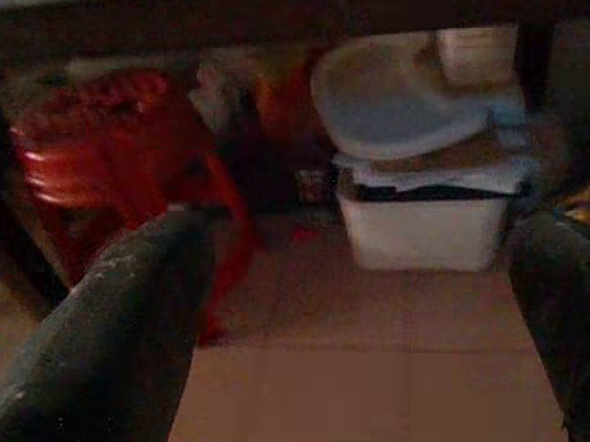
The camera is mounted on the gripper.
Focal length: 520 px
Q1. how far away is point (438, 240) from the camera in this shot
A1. About 977 mm

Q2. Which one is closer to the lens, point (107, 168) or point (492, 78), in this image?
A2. Point (107, 168)

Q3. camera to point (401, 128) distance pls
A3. About 938 mm

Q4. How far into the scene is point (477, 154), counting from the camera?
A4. About 904 mm

